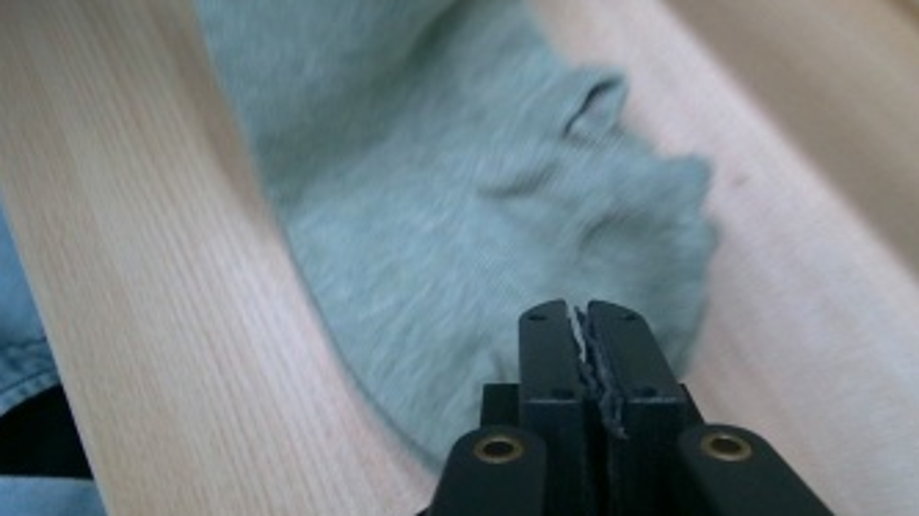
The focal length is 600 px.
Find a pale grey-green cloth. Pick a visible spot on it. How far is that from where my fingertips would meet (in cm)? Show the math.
Where the fingertips would meet: at (573, 343), depth ≈ 11.2 cm
Pale grey-green cloth: at (473, 200), depth ≈ 13.1 cm
Ahead = object depth − fingertip depth = 13.1 − 11.2 = 1.9 cm
Right of the fingertips ≈ -2.0 cm
Down from the fingertips ≈ -3.0 cm
Total distance = √(ahead² + right² + down²) = √(1.9² + (-2.0)² + (-3.0)²) = 4.1 cm
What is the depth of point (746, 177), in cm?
13.6
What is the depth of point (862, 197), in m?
0.13
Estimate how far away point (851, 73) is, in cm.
14.0
